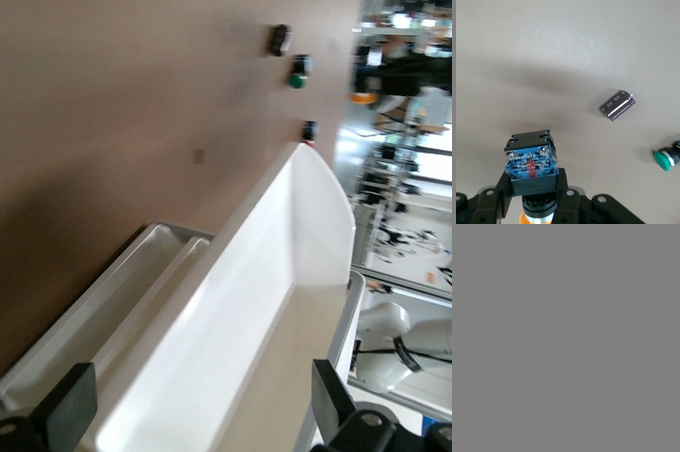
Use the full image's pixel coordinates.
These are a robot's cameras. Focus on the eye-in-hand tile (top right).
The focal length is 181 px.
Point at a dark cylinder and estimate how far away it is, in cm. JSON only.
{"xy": [617, 105], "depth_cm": 30.7}
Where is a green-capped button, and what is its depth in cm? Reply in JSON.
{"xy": [666, 159], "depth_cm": 32.9}
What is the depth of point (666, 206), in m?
0.387
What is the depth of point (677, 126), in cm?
33.6
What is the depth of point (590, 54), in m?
0.307
